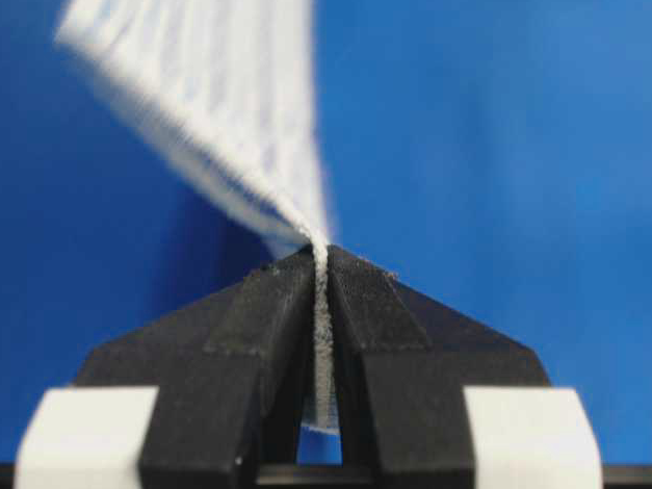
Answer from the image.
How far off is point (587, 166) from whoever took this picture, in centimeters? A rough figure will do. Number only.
34
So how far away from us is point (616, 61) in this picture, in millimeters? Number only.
359
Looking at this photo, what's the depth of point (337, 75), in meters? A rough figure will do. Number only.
0.33
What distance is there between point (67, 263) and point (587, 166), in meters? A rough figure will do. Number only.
0.25
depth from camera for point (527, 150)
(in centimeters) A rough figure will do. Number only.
33
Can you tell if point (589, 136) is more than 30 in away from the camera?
no
